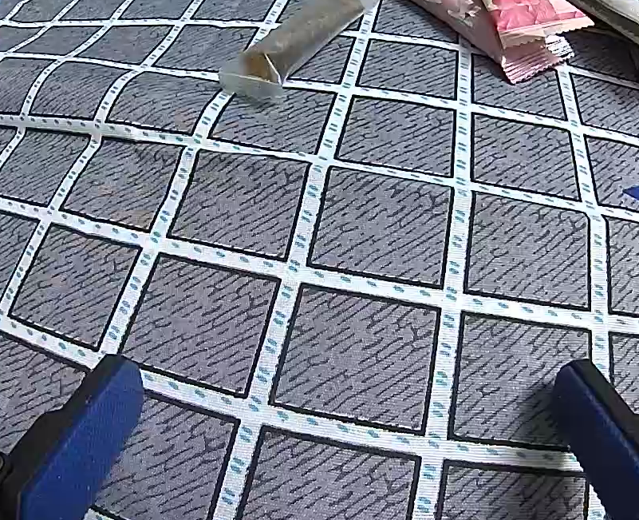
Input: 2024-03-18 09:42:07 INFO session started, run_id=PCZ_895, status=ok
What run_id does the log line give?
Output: The run_id in the log line is PCZ_895.
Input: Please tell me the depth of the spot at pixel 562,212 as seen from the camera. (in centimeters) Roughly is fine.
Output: 13 centimeters
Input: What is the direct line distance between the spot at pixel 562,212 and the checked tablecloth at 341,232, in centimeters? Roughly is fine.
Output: 7 centimeters
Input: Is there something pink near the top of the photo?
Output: Yes, there are pink packets near the top right.
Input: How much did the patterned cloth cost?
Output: The photo doesn't show what the cloth cost, so I can't tell.
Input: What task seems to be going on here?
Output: Possibly picking up small packaged items
